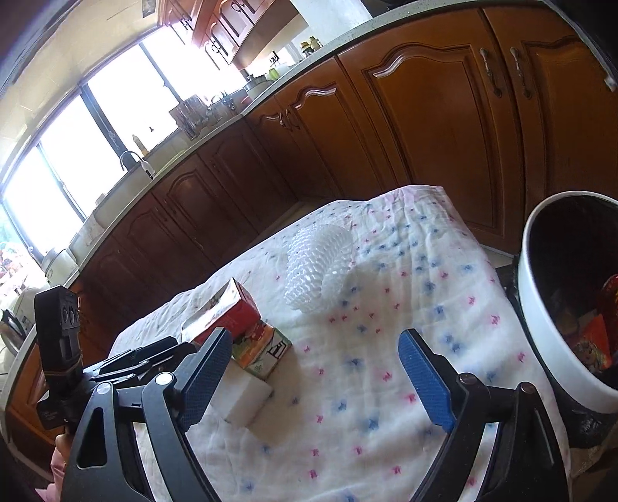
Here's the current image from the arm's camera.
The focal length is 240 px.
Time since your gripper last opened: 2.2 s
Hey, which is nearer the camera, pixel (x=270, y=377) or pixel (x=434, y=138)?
Measured from the camera, the closer of pixel (x=270, y=377) and pixel (x=434, y=138) is pixel (x=270, y=377).
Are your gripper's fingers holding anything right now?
No, they're empty.
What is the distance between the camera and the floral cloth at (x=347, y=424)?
Relative to the camera, the floral cloth at (x=347, y=424) sits at a depth of 0.138 m.
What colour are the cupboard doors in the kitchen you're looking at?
brown
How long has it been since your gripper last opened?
2.2 s
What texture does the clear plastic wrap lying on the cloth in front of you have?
bubbly, like bubble wrap
